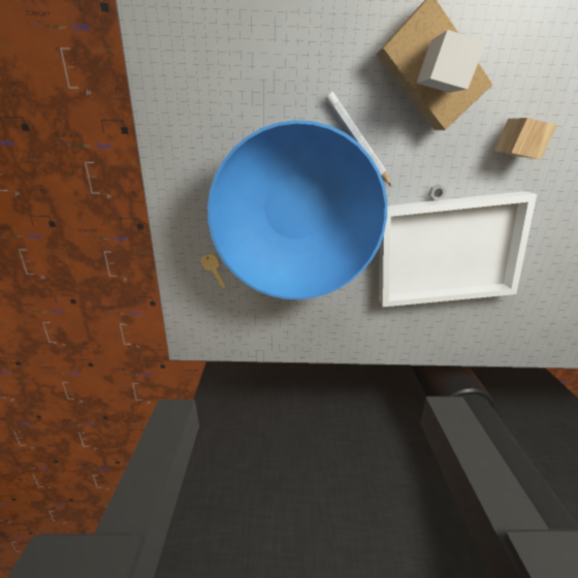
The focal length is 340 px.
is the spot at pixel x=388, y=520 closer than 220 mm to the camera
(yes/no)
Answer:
No.
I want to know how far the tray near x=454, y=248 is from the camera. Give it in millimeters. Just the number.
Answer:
445
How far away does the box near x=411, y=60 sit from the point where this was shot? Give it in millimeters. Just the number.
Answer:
333
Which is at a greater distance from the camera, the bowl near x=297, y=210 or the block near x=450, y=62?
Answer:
bowl
